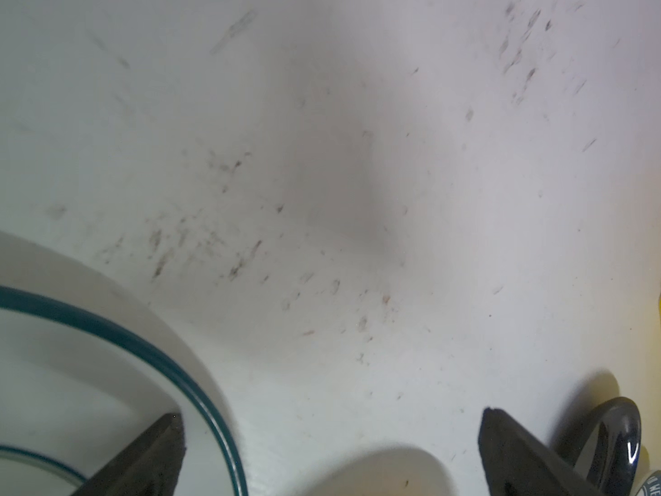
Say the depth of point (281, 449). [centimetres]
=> Around 12.1 centimetres.
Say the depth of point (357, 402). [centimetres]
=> Around 13.7 centimetres.
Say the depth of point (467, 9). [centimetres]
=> Around 14.0 centimetres.
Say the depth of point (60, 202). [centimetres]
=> Around 8.2 centimetres.
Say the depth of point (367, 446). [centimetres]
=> Around 14.3 centimetres.
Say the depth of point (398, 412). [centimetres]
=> Around 14.9 centimetres.
